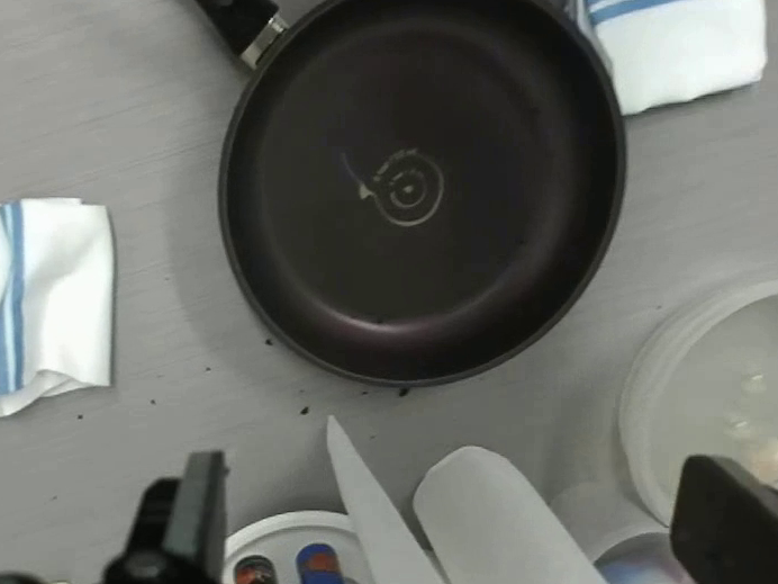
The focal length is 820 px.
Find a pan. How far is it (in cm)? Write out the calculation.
Pixel: (422, 186)
Endpoints: (219, 185), (623, 185)
Apparent size = 623 - 219 = 404 px
True size ≈ 29.2 cm
Distance = focal length × true size / apparent size = 820 × 29.2 / 404 = 59.3 cm
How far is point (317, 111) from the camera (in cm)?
62.7
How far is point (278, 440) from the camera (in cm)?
74.1
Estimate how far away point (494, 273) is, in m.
0.688
